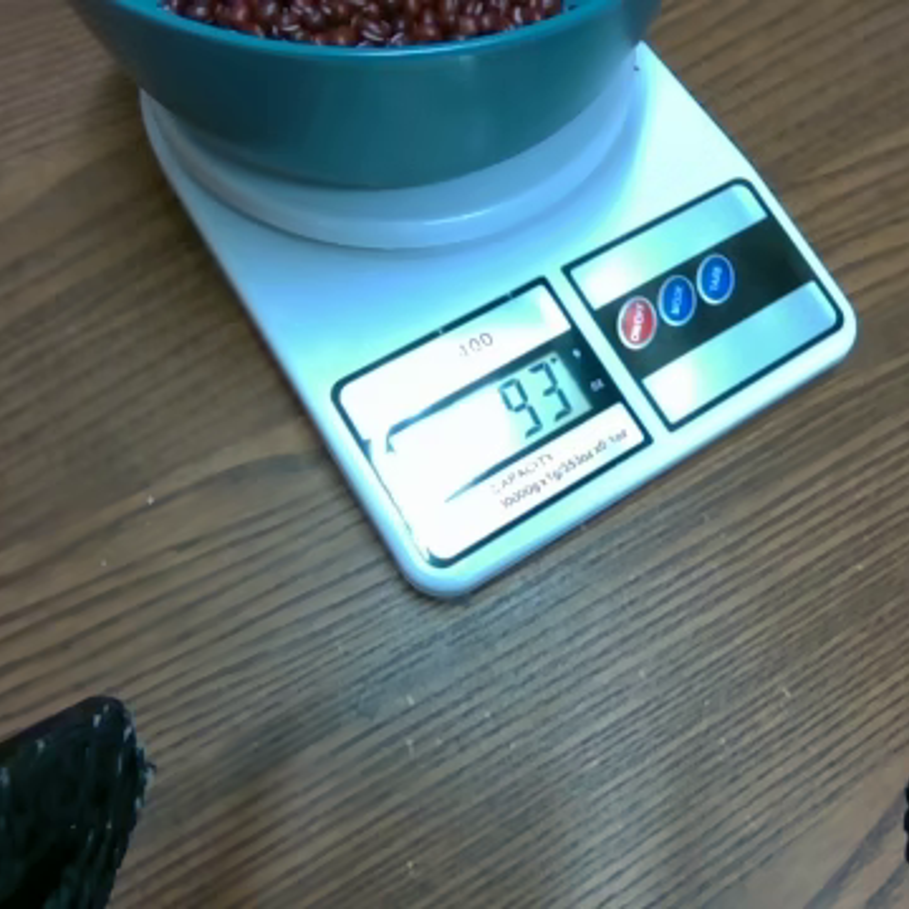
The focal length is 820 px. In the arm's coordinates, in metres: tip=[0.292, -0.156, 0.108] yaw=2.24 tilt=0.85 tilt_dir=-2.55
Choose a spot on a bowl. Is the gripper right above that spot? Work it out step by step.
Bowl: pixel (374, 117)
Where the gripper would land: (496, 773)
Error right in the image ≈ -0.033 m
Error up in the image ≈ 0.120 m
Image right, in the arm's axes = (cos(yaw), sin(yaw)) = (cos(2.24), sin(2.24)) = (-0.620, 0.784)
Image up, in the arm's axes = (-sin(yaw), cos(yaw)) = (-0.784, -0.620)
Move = error right · image right + error up · image up = -0.033 · (-0.620, 0.784) + 0.120 · (-0.784, -0.620) = (-0.074, -0.100) m
Goal = tip + move = (0.292, -0.156) + (-0.074, -0.100) = (0.218, -0.256) m
Length of the move = √((-0.074)² + (-0.100)²) = 0.124 m
Lined up (within 0.02 m)? 0.124 ≥ 0.02, so no
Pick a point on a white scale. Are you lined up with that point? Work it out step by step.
White scale: pixel (531, 319)
Where the gripper would land: (496, 773)
Error right in the image ≈ 0.005 m
Error up in the image ≈ 0.115 m
Image right, in the arm's axes = (cos(yaw), sin(yaw)) = (cos(2.24), sin(2.24)) = (-0.620, 0.784)
Image up, in the arm's axes = (-sin(yaw), cos(yaw)) = (-0.784, -0.620)
Move = error right · image right + error up · image up = 0.005 · (-0.620, 0.784) + 0.115 · (-0.784, -0.620) = (-0.093, -0.067) m
Goal = tip + move = (0.292, -0.156) + (-0.093, -0.067) = (0.199, -0.223) m
Length of the move = √((-0.093)² + (-0.067)²) = 0.115 m
Lined up (within 0.02 m)? 0.115 ≥ 0.02, so no
